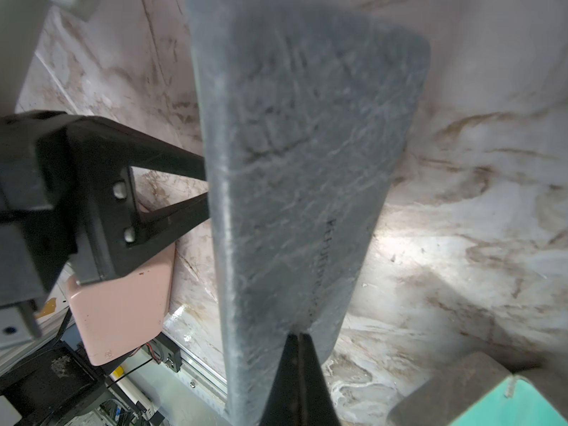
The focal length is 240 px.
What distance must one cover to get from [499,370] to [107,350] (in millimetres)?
320

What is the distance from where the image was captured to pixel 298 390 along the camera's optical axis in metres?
0.067

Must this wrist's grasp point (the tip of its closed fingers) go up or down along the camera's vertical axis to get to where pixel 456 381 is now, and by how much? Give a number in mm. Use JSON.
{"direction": "down", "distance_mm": 24}

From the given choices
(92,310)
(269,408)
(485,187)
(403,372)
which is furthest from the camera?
(92,310)

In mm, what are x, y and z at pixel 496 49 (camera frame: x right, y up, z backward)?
(70, 50, -74)

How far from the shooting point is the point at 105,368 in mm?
353

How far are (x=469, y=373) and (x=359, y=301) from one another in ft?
0.200

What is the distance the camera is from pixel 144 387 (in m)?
0.621

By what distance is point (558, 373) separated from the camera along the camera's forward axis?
107 mm

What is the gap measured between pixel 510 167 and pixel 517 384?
98 millimetres

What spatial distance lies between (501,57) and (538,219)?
5.9cm

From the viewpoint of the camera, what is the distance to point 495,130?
0.271 ft

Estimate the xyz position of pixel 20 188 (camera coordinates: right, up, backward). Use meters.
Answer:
(-0.073, 0.006, -0.072)

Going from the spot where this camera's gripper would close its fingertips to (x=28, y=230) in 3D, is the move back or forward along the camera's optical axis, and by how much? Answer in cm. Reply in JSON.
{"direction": "back", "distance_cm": 1.7}

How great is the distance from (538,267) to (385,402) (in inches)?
5.81

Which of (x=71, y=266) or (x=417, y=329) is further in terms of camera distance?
(x=417, y=329)

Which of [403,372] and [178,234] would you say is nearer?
[178,234]

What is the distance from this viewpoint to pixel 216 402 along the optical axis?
38.4cm

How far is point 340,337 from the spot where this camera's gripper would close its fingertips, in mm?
94

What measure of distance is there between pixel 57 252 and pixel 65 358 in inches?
14.31

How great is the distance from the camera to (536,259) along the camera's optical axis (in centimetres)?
9.2

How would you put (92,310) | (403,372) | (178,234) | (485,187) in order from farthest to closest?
1. (92,310)
2. (403,372)
3. (178,234)
4. (485,187)

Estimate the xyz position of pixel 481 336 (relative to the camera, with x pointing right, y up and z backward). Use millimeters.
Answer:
(104, -60, -119)

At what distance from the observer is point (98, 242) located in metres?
0.107

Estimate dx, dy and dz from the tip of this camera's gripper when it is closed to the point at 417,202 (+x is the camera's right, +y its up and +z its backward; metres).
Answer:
(0.055, 0.055, -0.012)

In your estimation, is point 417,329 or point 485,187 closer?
point 485,187

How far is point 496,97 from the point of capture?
0.079 meters
